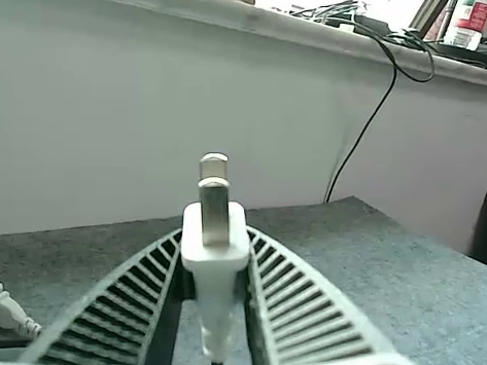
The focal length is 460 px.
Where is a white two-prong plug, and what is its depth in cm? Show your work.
Location: (213, 225)
Edge pixels: (182, 258), (248, 258)
Size in the image = 248 - 182 = 66 px
True size ≈ 1.6 cm
Distance from the camera = focal length · true size / size in the image = 460 · 1.6 / 66 = 11.2 cm
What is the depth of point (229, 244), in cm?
11.5
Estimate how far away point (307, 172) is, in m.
0.717
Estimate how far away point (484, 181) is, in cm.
111.9
